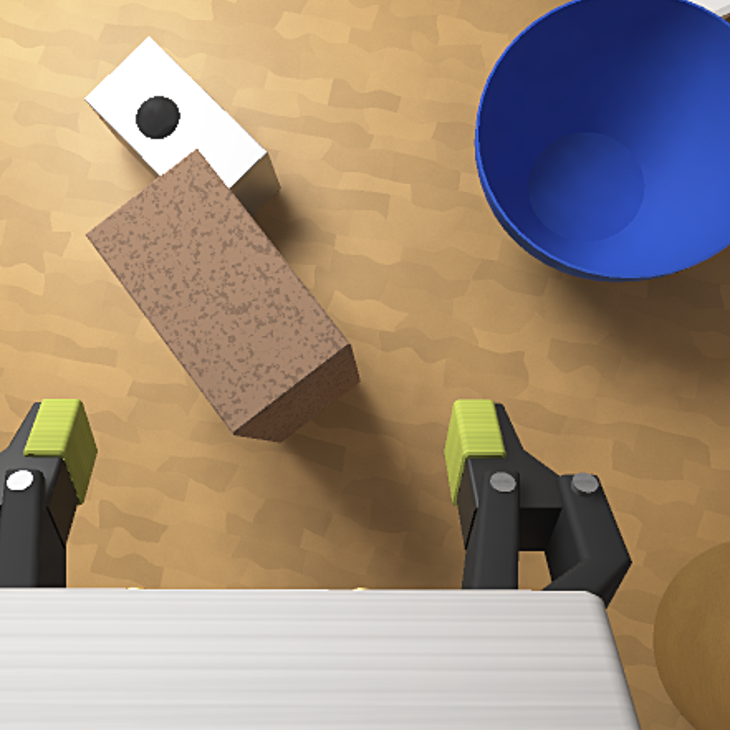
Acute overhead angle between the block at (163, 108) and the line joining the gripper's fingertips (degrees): 46
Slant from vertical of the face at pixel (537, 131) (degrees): 42
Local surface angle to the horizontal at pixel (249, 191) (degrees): 90
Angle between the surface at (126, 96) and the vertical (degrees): 90
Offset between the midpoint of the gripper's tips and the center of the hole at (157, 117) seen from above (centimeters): 16.3
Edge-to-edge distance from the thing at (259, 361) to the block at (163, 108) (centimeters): 1.0
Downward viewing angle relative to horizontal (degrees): 83
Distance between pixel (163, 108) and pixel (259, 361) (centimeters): 16.7
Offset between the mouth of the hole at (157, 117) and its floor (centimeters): 2.9
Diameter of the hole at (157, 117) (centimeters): 2.1
